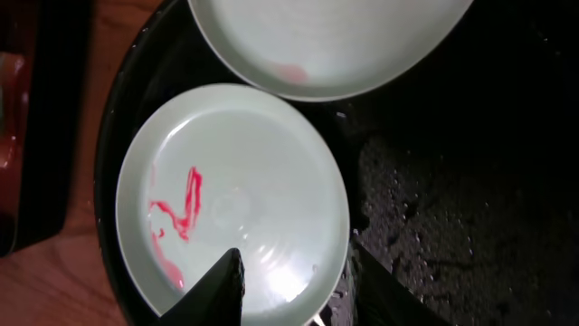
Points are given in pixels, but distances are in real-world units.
* **distance between pixel (184, 146) and pixel (346, 264):** 15.0 centimetres
* **less depth (pixel (238, 283) vs pixel (65, 282)):** pixel (238, 283)
* **closer to viewer pixel (362, 306) vs pixel (184, 146):** pixel (362, 306)
* **which farther pixel (346, 264) vs pixel (239, 265):** pixel (346, 264)
* **true distance pixel (239, 265) to pixel (238, 283):** 0.5 centimetres
